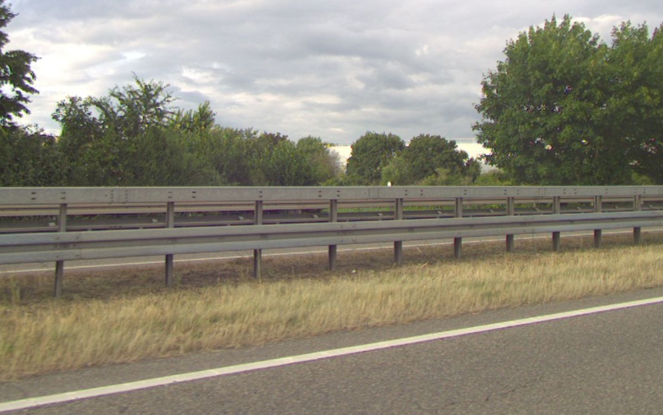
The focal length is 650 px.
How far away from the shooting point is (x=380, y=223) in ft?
32.6

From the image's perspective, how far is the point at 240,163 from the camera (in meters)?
33.7

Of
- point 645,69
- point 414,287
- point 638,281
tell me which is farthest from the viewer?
point 645,69

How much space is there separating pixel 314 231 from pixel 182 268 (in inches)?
74.7

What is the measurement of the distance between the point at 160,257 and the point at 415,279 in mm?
3988

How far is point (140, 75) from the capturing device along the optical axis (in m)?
20.2

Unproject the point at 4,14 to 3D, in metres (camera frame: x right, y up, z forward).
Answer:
(-8.51, 4.82, 15.68)

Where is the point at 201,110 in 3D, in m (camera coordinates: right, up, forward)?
(-9.19, 6.47, 44.32)

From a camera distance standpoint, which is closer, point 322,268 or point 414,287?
point 414,287

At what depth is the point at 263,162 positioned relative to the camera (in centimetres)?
3926

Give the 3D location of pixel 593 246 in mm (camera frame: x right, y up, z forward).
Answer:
(4659, -642, 12436)

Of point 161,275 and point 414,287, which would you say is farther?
point 161,275

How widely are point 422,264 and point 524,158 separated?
2640 centimetres

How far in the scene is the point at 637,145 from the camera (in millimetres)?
39971

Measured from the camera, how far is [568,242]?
13.4 m

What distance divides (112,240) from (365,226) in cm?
385

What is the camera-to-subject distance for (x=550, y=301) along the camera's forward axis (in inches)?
284

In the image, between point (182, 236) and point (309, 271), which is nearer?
point (182, 236)

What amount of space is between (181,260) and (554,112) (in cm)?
2744

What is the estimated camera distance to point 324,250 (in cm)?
1077

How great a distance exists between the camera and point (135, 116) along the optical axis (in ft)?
68.1

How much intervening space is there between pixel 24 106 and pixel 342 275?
14172 mm

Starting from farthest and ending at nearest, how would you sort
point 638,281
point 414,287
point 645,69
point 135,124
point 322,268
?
point 645,69, point 135,124, point 322,268, point 638,281, point 414,287
